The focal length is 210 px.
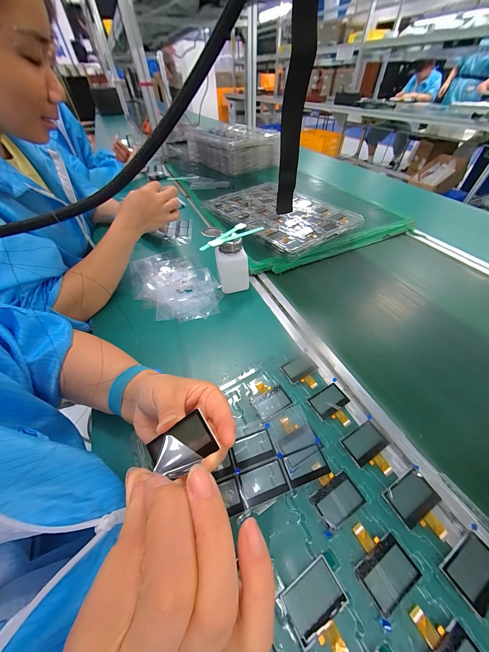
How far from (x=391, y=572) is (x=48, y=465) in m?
0.292

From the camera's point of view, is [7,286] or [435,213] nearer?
[7,286]

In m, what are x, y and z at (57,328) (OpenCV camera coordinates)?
(-0.241, 0.003, 0.276)

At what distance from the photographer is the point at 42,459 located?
0.541ft

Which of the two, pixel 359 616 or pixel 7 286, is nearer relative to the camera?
pixel 359 616

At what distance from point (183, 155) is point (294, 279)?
109.0cm

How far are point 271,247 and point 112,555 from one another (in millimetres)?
493

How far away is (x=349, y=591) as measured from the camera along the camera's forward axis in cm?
17.4

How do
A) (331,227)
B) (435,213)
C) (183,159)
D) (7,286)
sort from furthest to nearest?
(183,159)
(435,213)
(331,227)
(7,286)

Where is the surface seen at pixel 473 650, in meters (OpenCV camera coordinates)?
(0.165, 0.234, 0.155)

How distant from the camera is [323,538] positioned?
194 millimetres

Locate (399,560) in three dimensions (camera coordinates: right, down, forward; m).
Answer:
(0.133, 0.201, 0.184)

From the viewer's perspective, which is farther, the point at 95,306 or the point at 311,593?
the point at 95,306

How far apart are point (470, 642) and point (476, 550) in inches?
2.31

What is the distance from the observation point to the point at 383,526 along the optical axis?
0.198 m

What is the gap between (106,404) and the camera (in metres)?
0.242

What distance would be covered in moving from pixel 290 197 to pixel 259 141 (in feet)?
2.400

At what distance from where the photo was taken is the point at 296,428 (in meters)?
0.254

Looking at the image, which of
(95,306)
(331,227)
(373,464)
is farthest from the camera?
(331,227)

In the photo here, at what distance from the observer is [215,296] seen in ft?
1.348

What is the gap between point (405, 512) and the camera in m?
0.204

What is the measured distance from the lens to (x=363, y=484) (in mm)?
219

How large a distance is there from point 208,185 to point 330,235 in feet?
1.722
